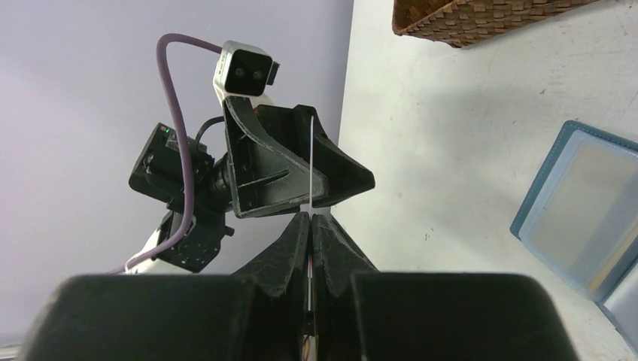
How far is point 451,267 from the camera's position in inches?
14.32

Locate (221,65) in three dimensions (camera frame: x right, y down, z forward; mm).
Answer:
(-85, -103, 293)

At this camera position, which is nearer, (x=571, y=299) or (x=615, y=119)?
(x=615, y=119)

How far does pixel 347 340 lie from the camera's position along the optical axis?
3.9cm

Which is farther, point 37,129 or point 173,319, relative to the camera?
point 37,129

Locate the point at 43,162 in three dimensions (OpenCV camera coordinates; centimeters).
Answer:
(-53.1, -3.5, 62.7)

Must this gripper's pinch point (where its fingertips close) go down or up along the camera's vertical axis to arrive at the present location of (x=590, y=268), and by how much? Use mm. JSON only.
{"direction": "down", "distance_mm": 40}

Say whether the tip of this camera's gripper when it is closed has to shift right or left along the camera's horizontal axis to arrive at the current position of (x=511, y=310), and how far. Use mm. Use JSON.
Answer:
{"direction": "right", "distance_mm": 22}

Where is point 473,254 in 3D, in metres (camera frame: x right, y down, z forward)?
(0.161, 0.076, 0.333)

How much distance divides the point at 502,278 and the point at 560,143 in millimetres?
271

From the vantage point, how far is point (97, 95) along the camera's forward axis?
625 millimetres

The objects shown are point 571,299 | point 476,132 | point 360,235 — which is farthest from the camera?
point 360,235

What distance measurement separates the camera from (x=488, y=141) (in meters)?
0.318

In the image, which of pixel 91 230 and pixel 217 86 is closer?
pixel 217 86

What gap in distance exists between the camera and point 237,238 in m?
0.780

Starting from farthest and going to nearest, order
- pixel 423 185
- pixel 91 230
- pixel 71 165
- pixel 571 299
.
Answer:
pixel 91 230
pixel 71 165
pixel 423 185
pixel 571 299

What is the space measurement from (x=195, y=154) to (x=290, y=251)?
261mm

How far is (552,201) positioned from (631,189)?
49 millimetres

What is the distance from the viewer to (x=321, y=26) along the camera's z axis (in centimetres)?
70.0

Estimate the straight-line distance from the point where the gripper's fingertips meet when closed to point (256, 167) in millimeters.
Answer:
131

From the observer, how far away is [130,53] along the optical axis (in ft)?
2.041

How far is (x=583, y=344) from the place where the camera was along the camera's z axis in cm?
22.9

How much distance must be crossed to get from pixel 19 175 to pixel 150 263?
46.3cm

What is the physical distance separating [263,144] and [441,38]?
218 mm

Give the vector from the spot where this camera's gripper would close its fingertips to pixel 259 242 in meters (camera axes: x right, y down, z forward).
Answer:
(-0.135, 0.135, 0.648)

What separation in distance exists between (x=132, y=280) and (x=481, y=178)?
34.7 centimetres

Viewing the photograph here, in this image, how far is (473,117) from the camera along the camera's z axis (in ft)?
1.107
